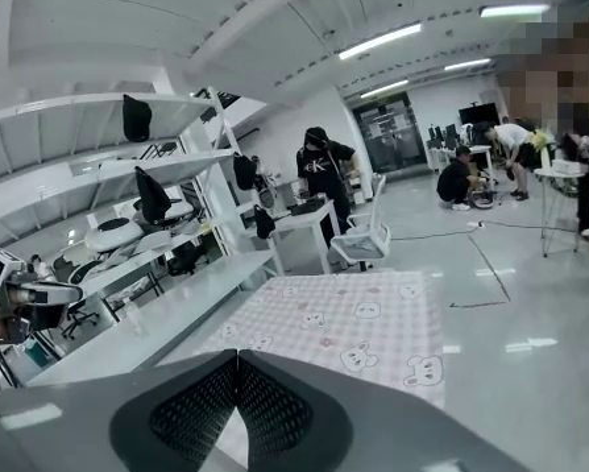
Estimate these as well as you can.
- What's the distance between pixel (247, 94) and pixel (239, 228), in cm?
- roughly 229.8 cm
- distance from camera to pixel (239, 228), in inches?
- roughly 75.1 in
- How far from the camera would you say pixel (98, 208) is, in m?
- roughly 0.900 m
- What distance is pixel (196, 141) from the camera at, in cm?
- roughly 162.5 cm
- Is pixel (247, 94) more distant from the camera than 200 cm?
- yes
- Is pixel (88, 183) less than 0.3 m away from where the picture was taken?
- no
